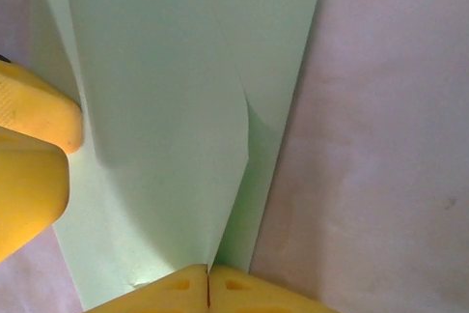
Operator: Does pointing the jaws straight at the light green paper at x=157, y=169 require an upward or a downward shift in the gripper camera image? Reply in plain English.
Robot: In image space, the end effector points at the light green paper at x=157, y=169 after moving up.
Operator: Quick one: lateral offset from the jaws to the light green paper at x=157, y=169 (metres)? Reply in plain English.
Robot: The lateral move that lines the hand up with the light green paper at x=157, y=169 is 0.013 m to the left.
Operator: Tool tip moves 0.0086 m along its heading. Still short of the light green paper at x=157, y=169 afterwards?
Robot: yes
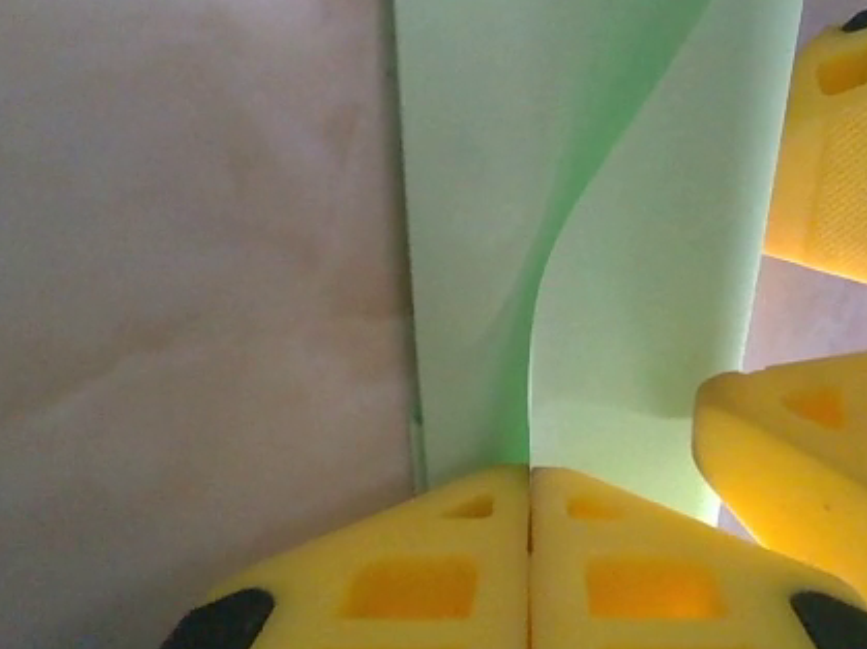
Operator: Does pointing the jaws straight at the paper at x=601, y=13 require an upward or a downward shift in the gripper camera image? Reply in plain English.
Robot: In image space, the end effector points at the paper at x=601, y=13 after moving up.
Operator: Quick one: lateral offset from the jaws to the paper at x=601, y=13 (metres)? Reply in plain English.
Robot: The lateral move that lines the hand up with the paper at x=601, y=13 is 0.009 m to the right.
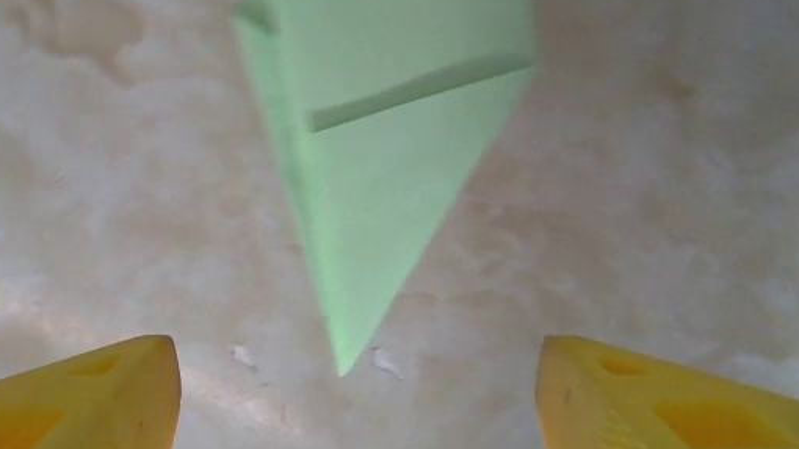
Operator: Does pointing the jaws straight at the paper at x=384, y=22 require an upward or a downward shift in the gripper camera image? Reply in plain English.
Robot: In image space, the end effector points at the paper after moving up.
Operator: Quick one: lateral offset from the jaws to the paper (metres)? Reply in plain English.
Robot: The lateral move that lines the hand up with the paper is 0.010 m to the right.
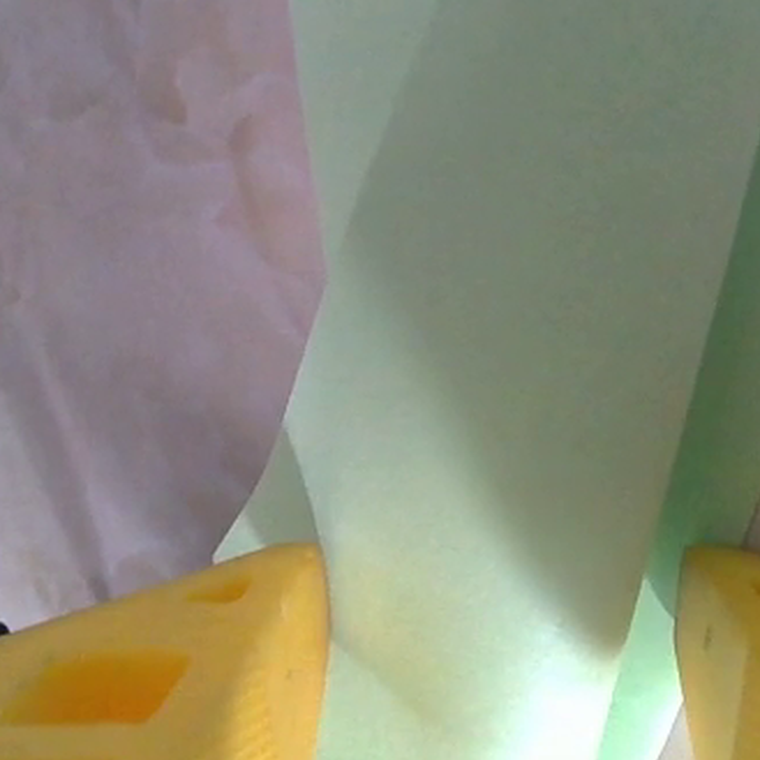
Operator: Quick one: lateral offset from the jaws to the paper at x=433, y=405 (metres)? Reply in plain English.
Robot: The lateral move that lines the hand up with the paper at x=433, y=405 is 0.009 m to the left.
